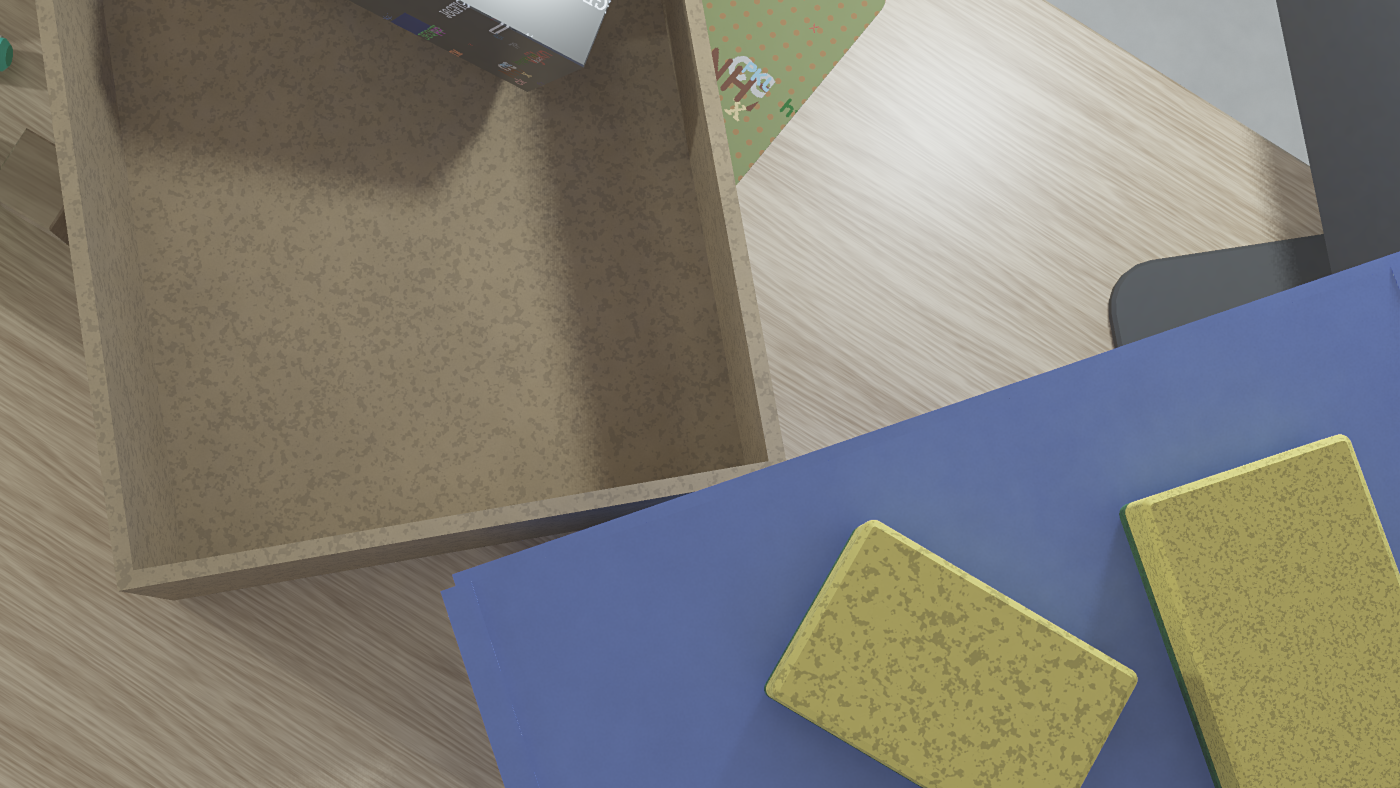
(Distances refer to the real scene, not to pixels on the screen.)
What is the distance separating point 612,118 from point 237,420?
0.806 feet

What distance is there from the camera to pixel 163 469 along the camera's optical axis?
0.988 metres

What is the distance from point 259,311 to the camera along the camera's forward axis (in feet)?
3.341

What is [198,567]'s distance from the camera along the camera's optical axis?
884 mm

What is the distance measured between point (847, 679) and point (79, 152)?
1.724ft

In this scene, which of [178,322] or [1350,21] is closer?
[1350,21]

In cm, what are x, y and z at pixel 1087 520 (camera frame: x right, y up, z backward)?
(11.3, -3.7, -58.8)

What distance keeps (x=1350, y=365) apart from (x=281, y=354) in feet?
1.908

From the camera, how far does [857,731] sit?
0.546 m

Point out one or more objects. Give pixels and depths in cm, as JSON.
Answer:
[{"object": "sponge", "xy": [946, 673], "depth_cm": 55.0}]

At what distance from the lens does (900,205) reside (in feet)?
3.439

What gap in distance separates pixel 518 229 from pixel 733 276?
157 mm

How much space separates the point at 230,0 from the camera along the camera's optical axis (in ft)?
3.411

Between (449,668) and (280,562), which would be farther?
(449,668)

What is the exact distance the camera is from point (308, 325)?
3.342 ft

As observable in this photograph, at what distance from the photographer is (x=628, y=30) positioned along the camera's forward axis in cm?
104.9

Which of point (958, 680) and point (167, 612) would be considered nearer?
point (958, 680)

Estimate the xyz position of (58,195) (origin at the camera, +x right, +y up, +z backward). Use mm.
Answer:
(-315, 97, -987)
